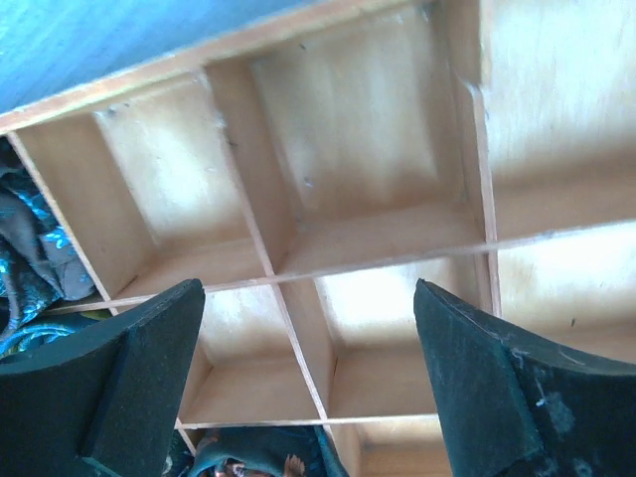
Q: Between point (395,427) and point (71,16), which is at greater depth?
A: Farther: point (395,427)
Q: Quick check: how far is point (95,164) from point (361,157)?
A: Somewhere around 12.4 centimetres.
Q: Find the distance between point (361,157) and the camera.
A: Depth: 17.8 centimetres.
